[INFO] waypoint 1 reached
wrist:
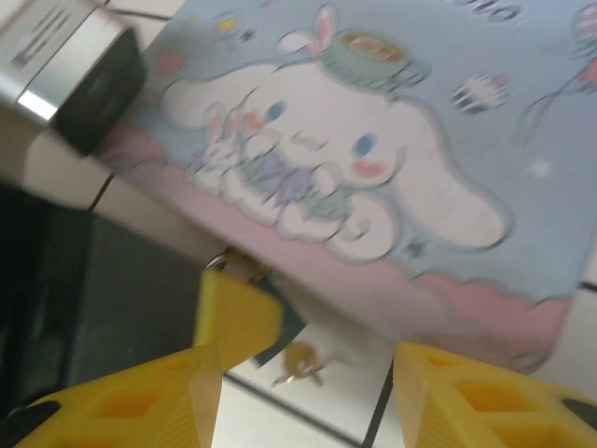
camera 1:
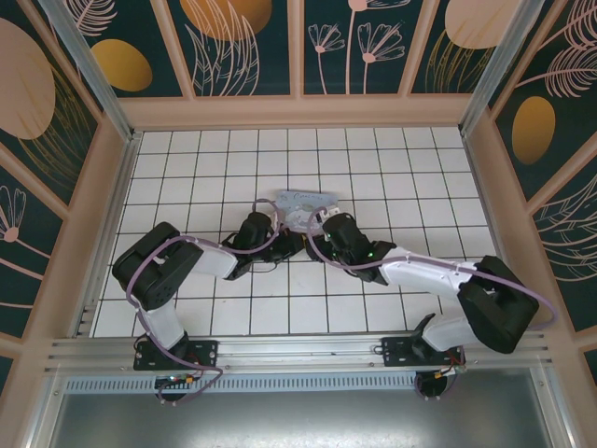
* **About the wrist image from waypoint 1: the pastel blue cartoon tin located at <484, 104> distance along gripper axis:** 5.3 cm
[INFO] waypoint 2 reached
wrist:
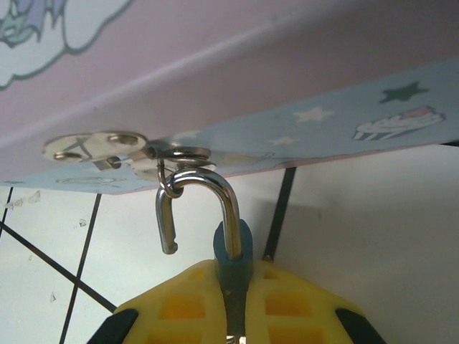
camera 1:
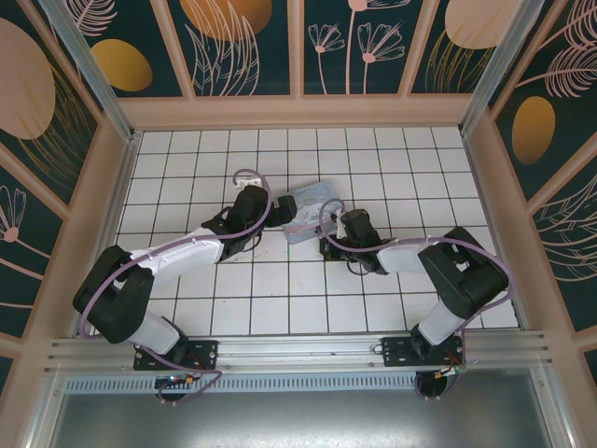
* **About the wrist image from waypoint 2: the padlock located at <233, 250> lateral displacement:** Left 0.1 cm
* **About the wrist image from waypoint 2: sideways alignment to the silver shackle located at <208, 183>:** Left 0.7 cm
